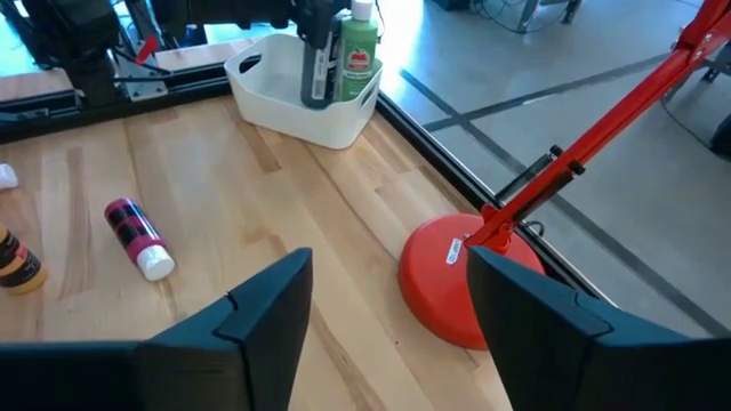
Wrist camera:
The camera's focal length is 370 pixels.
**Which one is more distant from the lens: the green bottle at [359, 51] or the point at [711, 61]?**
The point at [711, 61]

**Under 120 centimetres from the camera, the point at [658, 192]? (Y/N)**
N

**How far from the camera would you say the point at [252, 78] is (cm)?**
Roughly 56.3 centimetres

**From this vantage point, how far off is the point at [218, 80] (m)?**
Roughly 0.587 metres

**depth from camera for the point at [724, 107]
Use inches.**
Roughly 89.9 inches

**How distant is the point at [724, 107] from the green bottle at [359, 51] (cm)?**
Roughly 290.7 centimetres

